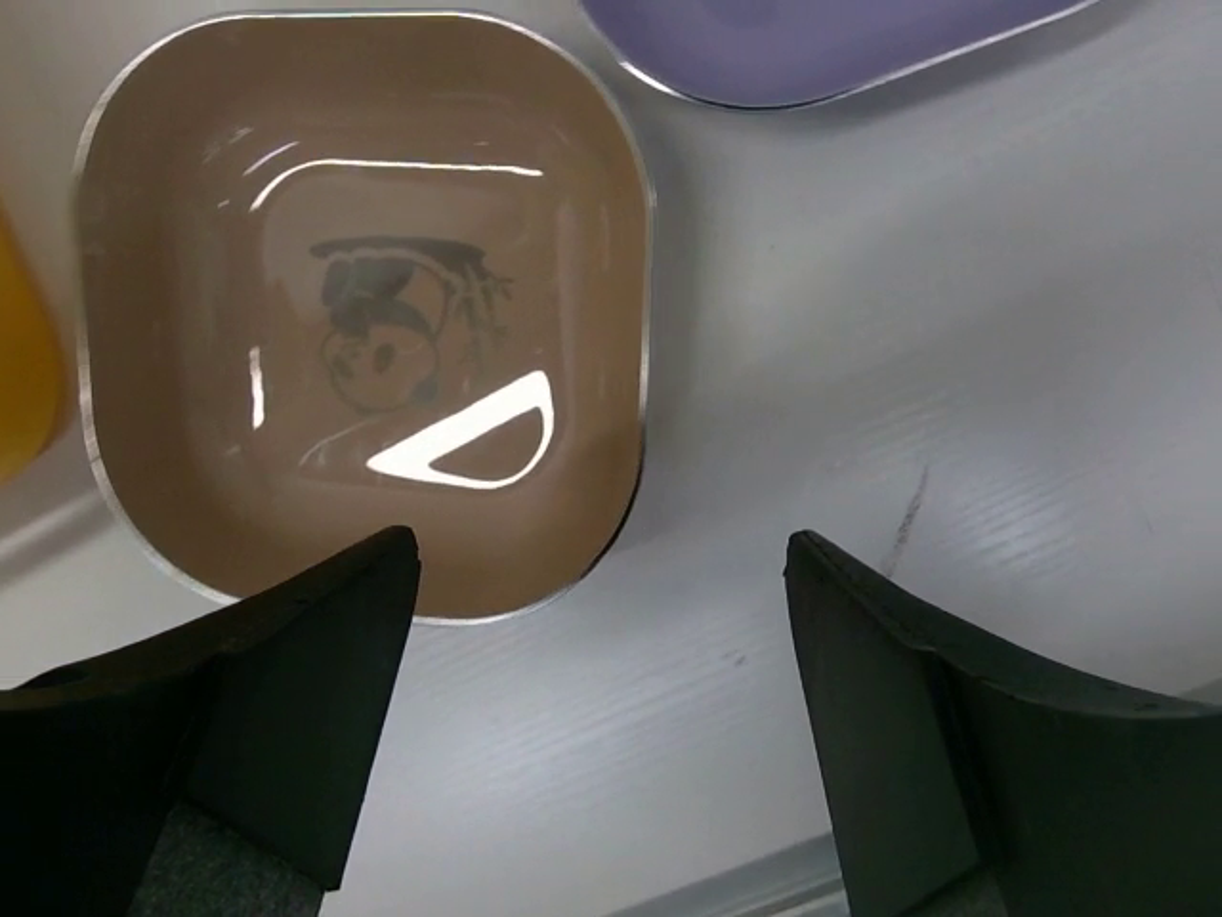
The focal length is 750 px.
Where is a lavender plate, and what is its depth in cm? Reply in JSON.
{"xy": [718, 52], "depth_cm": 19.3}
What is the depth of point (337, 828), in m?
0.110
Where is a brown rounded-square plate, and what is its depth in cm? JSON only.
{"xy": [363, 228], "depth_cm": 21.0}
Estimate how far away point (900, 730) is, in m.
0.088
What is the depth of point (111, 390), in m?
0.193
